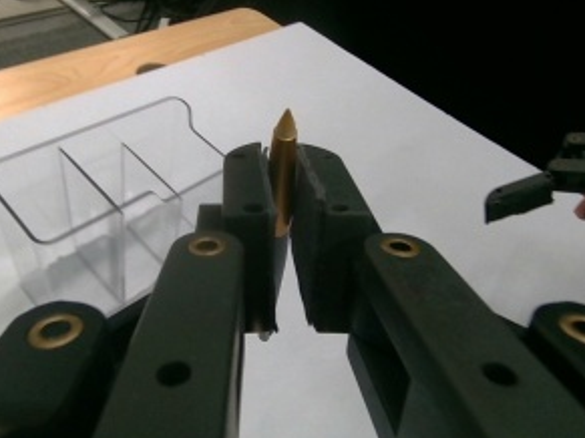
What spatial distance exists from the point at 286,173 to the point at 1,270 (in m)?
0.254

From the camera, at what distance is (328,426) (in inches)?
10.65

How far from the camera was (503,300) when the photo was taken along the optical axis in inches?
15.13

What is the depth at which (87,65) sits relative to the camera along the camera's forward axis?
0.477 m

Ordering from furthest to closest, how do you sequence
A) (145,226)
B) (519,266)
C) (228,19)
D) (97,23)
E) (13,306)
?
(97,23), (228,19), (519,266), (13,306), (145,226)

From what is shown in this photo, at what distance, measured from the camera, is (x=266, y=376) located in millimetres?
280

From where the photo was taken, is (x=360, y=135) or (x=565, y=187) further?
(x=360, y=135)

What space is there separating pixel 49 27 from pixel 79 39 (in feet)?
0.426

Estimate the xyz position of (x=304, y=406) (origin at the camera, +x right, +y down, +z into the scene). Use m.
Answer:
(0.007, 0.118, 0.274)

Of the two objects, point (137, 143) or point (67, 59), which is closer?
point (137, 143)

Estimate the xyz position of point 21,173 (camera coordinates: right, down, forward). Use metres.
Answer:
(-0.146, -0.024, 0.221)

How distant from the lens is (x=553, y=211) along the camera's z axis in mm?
491

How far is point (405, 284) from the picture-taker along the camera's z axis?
2.83 inches

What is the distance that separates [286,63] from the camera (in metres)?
0.549

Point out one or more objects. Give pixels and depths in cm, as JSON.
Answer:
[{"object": "pen", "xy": [282, 171], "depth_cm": 11.5}]

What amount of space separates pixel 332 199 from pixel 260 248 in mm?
18

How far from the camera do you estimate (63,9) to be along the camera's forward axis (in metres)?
1.694

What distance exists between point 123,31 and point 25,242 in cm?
170.8
